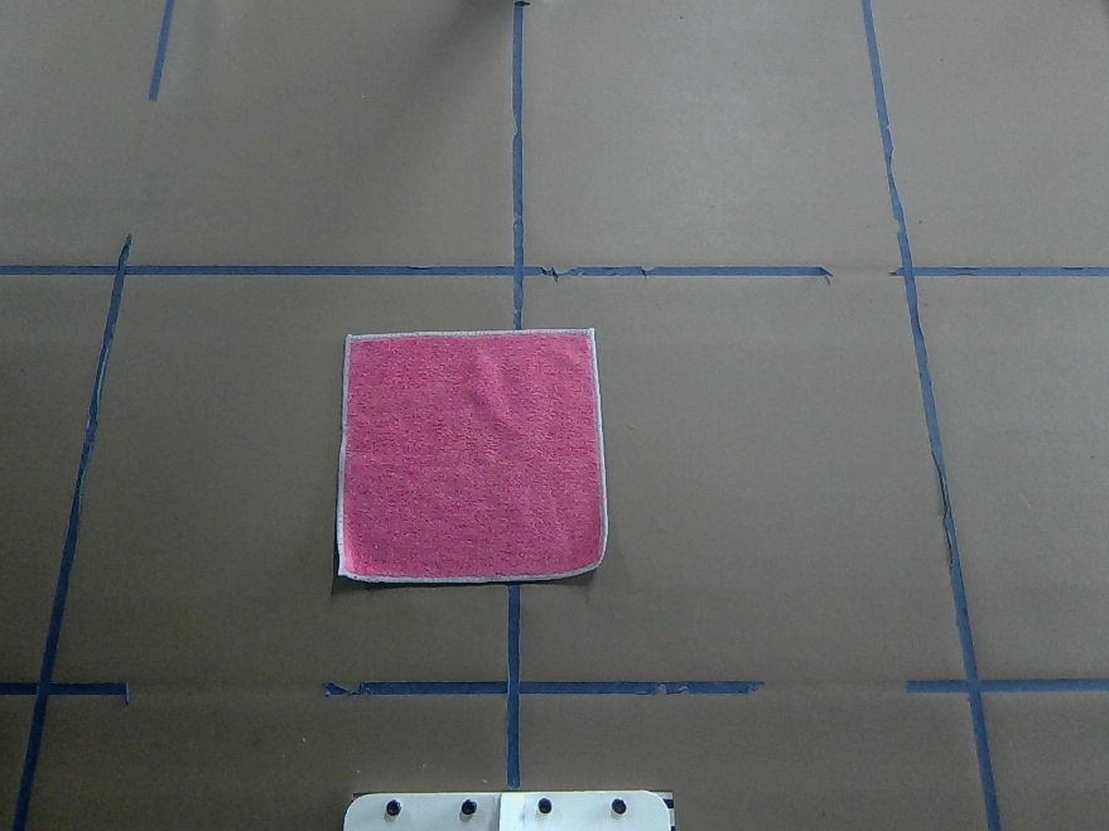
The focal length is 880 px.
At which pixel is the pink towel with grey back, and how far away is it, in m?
(464, 455), 0.825 m
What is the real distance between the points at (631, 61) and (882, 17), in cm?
30.1
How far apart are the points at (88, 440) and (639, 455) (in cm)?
51.6
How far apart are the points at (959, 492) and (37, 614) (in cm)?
83.7
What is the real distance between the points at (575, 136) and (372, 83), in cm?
23.4
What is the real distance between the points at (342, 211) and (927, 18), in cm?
70.4
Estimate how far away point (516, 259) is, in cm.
90.2
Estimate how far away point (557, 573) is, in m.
0.79
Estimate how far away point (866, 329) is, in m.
0.88
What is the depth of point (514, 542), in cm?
79.7
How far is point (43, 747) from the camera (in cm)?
73.5
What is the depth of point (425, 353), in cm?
85.9
